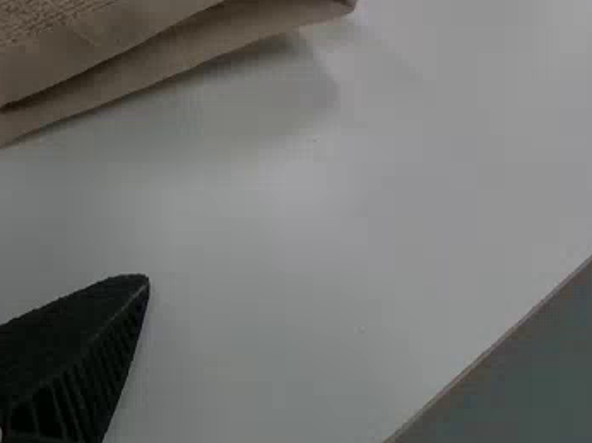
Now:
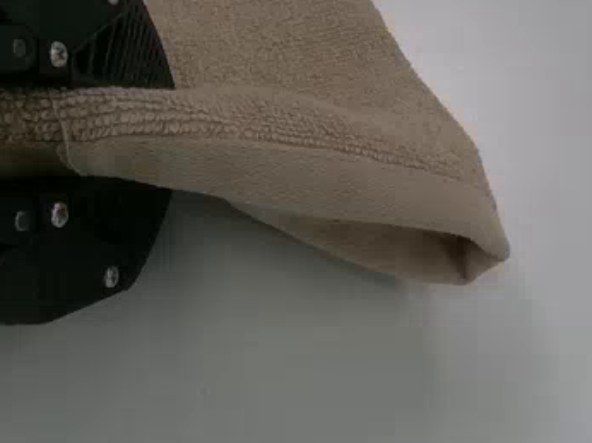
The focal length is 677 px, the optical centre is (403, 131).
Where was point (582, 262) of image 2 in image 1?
[411, 5]
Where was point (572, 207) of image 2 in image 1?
out of view
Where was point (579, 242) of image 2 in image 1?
out of view
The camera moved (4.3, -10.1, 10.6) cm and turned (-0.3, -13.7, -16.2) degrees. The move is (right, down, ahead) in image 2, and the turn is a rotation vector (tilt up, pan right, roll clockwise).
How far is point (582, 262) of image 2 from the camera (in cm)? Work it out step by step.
Same point in image 1: (411, 5)
Lens distortion: small
With the camera's turn undone = (411, 5) rotated by (0.3, 13.7, 16.2) degrees = (612, 27)
Parallax in y = 27 - 262 = -235 px
Pixels from centre = 27 - 131 = -104 px
Depth = (focal length * move down - pixels from centre * move ahead) / parallax = (677 * (-10.1) - (-104) * 10.6) / (-235) = (-6837.7 - (-1102.4)) / (-235) = -5735.3 / (-235) = 24.4 cm
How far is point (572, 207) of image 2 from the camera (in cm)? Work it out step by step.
Same point in image 1: out of view, so can't triangulate
Estimated depth: about 26.1 cm
